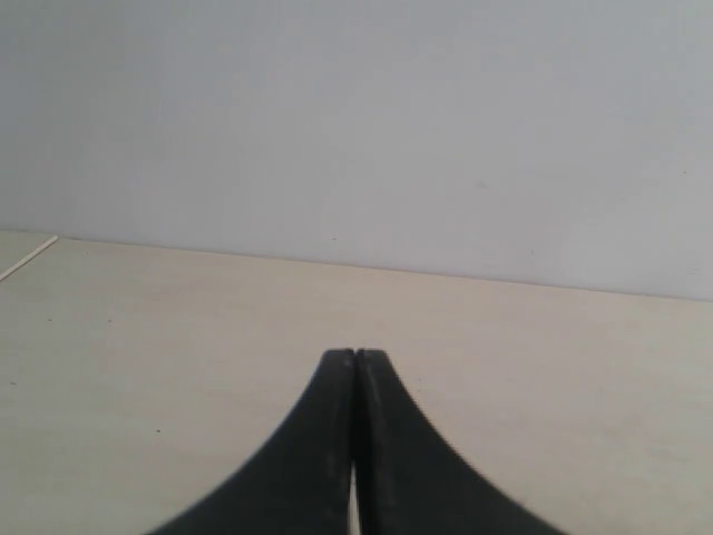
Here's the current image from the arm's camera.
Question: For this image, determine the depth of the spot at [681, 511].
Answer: roughly 0.382 m

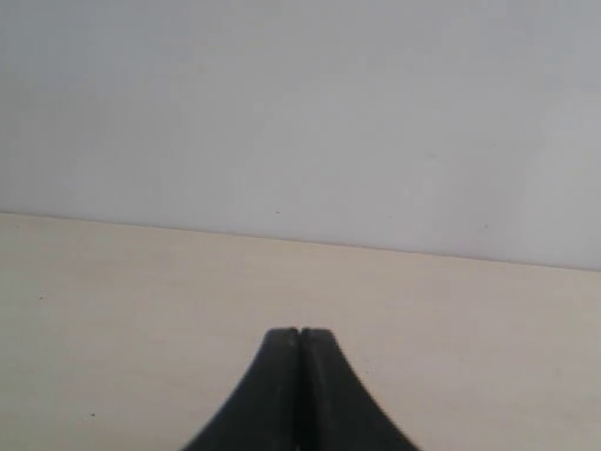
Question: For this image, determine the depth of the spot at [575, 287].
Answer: roughly 0.654 m

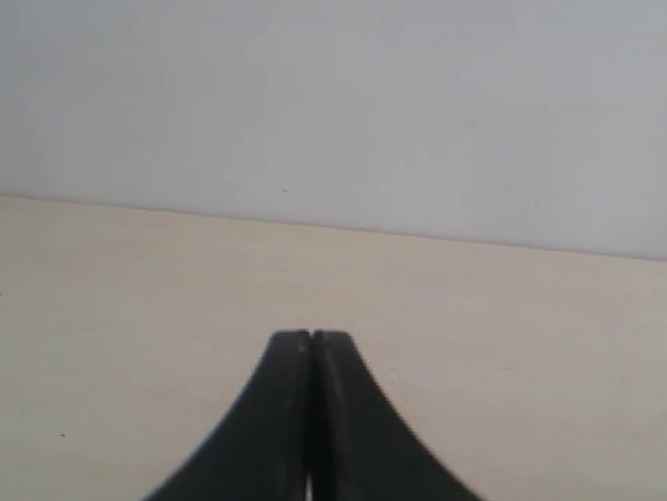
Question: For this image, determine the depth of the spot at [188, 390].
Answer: roughly 0.458 m

